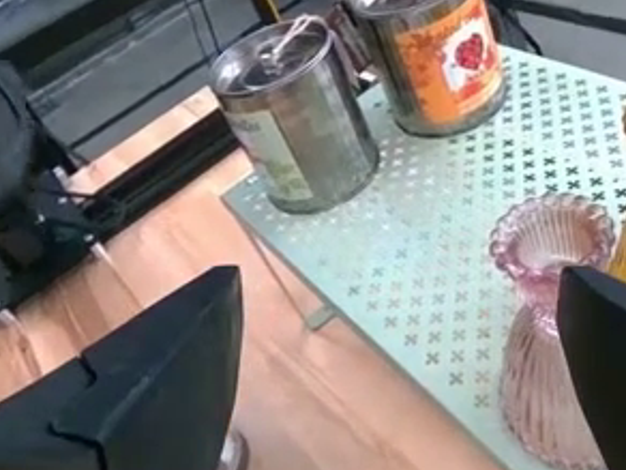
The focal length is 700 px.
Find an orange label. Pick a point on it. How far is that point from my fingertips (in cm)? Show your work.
Where the fingertips would meet: pixel (415, 289), depth ≈ 10.9 cm
Orange label: pixel (451, 56), depth ≈ 40.0 cm
Forward = object depth − fingertip depth = 40.0 − 10.9 = 29.1 cm
Right of the fingertips ≈ 4.9 cm
Down from the fingertips ≈ -8.4 cm
Straight-line distance = √(forward² + right² + down²) = √(29.1² + 4.9² + (-8.4)²) = 30.7 cm
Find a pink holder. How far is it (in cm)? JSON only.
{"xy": [552, 235], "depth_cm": 22.6}
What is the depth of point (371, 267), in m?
0.37
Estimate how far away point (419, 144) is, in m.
0.44
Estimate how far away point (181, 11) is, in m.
3.71
